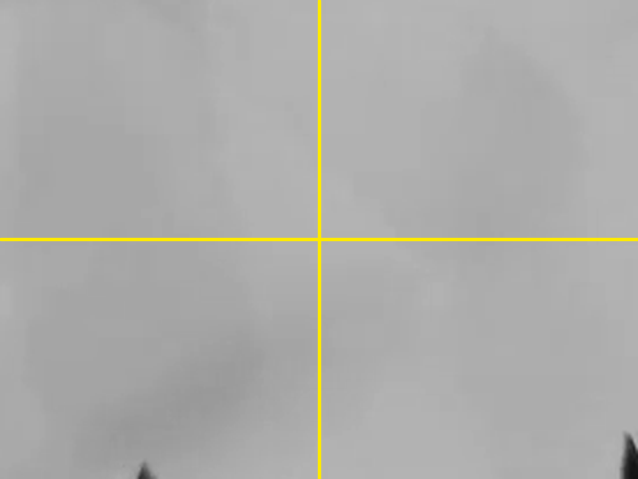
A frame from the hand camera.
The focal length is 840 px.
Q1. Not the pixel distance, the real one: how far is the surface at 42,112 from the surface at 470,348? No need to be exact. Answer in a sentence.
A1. I get 201 mm.

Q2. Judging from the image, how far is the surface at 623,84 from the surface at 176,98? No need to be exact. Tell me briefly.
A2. Somewhere around 191 mm.

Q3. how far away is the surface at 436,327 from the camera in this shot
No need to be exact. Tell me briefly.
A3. 352 mm.

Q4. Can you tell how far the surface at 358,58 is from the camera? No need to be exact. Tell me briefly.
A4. Around 330 mm.

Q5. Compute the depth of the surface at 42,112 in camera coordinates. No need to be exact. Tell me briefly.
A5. About 313 mm from the camera.

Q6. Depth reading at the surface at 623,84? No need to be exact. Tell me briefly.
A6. Depth: 350 mm.

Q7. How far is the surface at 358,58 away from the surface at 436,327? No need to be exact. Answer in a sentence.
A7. They're about 116 mm apart.

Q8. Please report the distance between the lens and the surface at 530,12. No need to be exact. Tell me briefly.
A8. Estimated at 338 mm.

